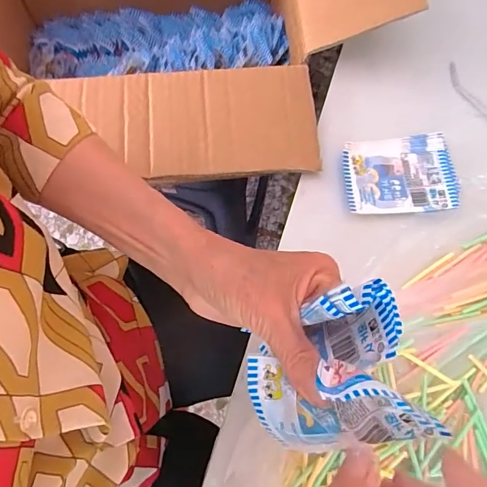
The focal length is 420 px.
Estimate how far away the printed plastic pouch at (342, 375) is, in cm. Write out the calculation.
Endpoints: (341, 285), (404, 440)
Actual size ~ 8.8 cm
Apparent size = sqrt((404 - 341)**2 + (440 - 285)**2) = 167 px
Depth = focal length * actual size / apparent size = 420 * 8.8 / 167 = 22.1 cm
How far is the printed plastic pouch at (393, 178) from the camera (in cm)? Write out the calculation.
Endpoints: (342, 173), (456, 173)
Actual size ~ 11.0 cm
Apparent size = 456 - 342 = 114 px
Depth = focal length * actual size / apparent size = 420 * 11.0 / 114 = 40.5 cm
